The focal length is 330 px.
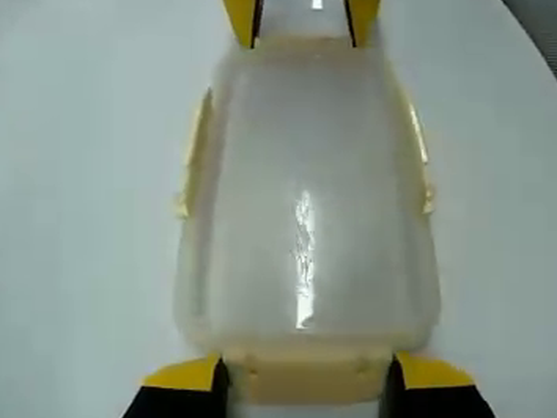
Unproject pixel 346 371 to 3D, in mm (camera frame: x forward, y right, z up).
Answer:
(114, 24, -62)

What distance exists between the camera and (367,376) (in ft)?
0.368

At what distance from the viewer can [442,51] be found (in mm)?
201

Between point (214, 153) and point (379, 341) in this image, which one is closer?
point (379, 341)

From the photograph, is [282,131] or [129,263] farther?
[282,131]

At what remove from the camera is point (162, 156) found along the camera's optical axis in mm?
178

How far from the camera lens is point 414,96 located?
0.181 meters

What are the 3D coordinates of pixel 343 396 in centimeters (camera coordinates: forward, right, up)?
(11.3, 2.3, -7.3)

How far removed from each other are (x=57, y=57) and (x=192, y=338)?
0.999ft

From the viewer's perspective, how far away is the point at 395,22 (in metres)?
0.220

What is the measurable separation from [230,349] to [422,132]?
14.6 cm

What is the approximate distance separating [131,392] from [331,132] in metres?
0.163

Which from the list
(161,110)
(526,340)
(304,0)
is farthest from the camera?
(304,0)

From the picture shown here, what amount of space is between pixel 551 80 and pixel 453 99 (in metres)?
0.112

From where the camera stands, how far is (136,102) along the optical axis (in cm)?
20.2

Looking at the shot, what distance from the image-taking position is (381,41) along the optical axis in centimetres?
20.8

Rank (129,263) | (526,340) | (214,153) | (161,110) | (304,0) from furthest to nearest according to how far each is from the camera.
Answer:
1. (304,0)
2. (161,110)
3. (214,153)
4. (129,263)
5. (526,340)

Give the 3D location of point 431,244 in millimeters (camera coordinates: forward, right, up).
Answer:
(140, 69, -16)

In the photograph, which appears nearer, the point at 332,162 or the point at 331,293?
the point at 331,293

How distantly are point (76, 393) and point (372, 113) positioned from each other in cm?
21.8

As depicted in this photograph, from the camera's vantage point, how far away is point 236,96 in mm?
192

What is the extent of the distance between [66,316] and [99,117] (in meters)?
0.132

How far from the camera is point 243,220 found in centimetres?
15.5
